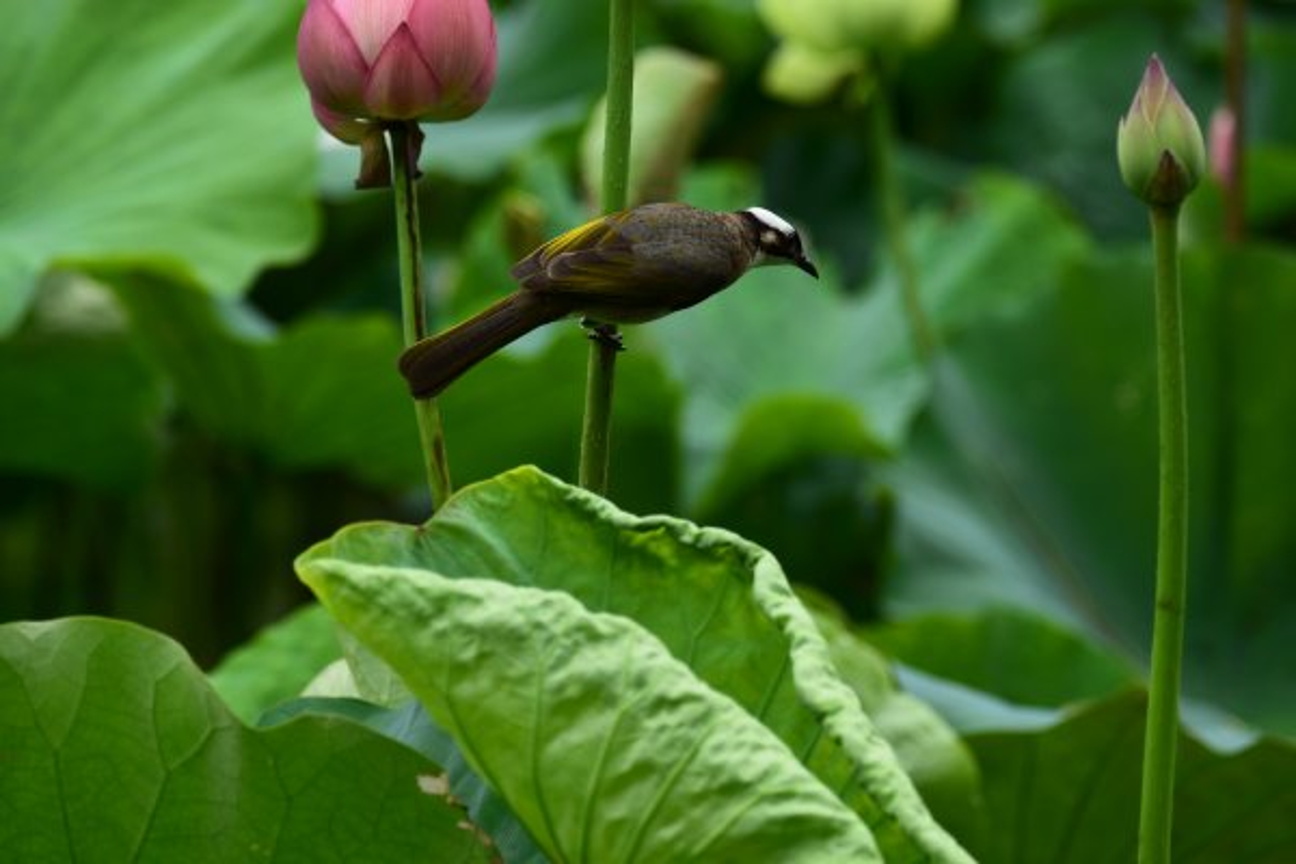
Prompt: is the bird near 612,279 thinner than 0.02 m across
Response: Nope

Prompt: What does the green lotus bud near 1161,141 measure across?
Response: 0.03 m

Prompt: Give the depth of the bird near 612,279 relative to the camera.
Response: 1.49 m

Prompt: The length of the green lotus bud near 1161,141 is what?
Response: 0.06 m

